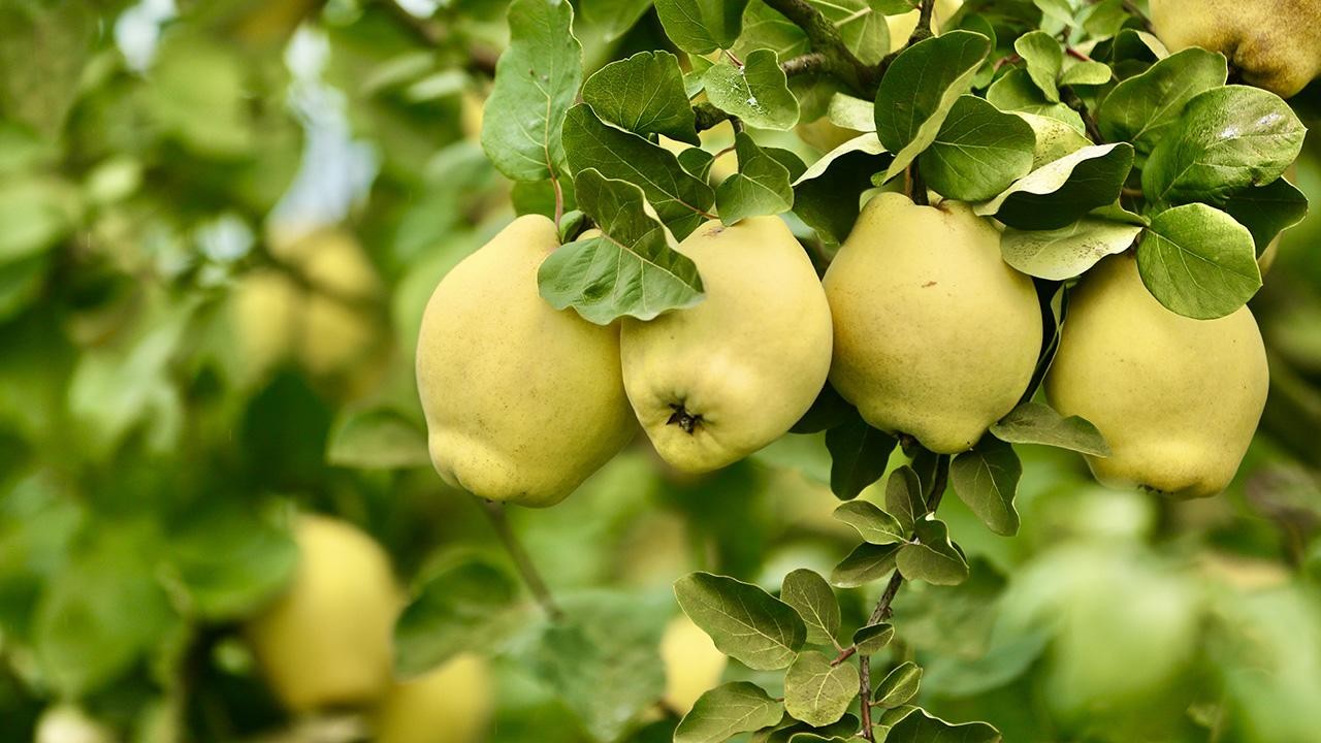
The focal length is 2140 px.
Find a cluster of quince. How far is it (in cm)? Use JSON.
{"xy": [806, 332], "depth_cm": 78.3}
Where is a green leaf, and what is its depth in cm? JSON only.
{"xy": [618, 259], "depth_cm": 79.5}
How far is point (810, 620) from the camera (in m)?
0.832
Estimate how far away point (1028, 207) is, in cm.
81.0
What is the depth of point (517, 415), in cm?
81.2
